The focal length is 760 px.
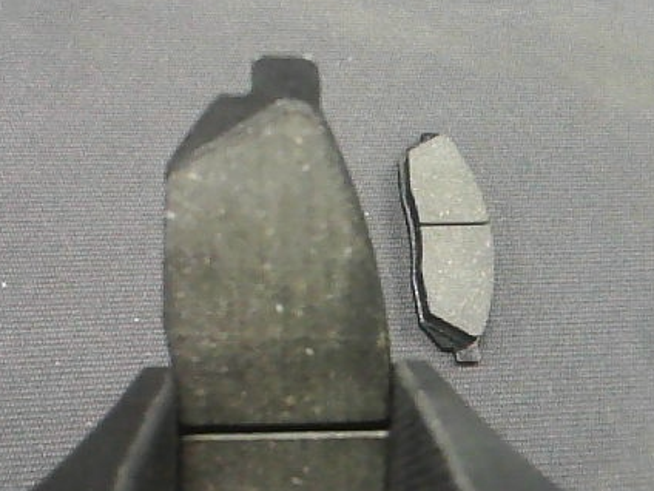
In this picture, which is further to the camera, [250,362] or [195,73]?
[195,73]

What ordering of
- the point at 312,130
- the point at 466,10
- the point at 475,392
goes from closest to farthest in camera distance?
the point at 312,130
the point at 475,392
the point at 466,10

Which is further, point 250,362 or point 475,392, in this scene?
point 475,392

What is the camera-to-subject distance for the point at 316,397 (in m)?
0.119

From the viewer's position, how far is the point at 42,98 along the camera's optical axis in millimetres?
357

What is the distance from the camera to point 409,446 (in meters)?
0.111

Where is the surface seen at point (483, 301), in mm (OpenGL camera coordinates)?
(66, -24, -328)

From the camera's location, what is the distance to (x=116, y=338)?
309 millimetres

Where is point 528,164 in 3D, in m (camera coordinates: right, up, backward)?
(0.099, 0.040, -0.382)

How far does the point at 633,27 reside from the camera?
44.1 cm

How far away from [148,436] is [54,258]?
23.9 cm

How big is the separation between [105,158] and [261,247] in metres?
0.251

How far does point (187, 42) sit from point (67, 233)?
4.88 inches

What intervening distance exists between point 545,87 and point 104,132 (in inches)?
9.04

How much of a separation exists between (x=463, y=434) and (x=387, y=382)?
0.077ft

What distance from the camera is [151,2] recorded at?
396 millimetres

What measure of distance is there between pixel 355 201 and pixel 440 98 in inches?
11.36

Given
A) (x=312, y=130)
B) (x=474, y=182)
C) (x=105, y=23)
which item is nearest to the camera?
(x=312, y=130)

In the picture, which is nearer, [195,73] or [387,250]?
[387,250]

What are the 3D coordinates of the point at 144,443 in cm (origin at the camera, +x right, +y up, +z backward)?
(-2.4, -2.6, -9.9)

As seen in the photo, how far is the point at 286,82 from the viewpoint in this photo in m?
0.123

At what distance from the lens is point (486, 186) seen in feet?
1.222

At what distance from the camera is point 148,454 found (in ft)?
0.326
